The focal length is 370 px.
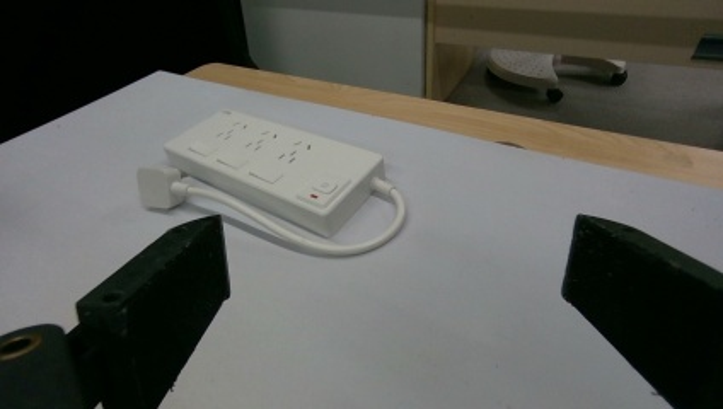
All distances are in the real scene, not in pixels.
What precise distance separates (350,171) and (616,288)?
24.2 cm

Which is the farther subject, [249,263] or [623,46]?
[623,46]

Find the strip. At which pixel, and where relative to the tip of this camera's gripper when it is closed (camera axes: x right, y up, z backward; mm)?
(273, 169), offset (-84, 39, -208)

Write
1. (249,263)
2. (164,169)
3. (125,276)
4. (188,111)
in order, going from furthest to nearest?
(188,111) > (164,169) > (249,263) > (125,276)

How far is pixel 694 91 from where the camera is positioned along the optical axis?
161.6 cm

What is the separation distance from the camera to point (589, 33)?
1.156 m

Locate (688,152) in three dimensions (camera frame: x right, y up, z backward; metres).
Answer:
(0.318, 0.051, -0.356)

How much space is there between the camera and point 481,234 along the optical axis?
10.93 inches

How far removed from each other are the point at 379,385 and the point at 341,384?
0.069ft

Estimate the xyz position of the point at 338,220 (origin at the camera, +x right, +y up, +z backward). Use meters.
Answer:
(-0.017, -0.012, -0.290)

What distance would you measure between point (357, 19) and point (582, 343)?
1.509 m

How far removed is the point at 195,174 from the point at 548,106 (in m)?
1.660

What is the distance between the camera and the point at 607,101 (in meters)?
1.614

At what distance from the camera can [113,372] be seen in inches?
2.33

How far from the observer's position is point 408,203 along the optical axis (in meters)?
0.311

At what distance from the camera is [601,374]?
0.197m

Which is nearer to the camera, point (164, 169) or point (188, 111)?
point (164, 169)

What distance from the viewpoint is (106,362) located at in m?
0.059
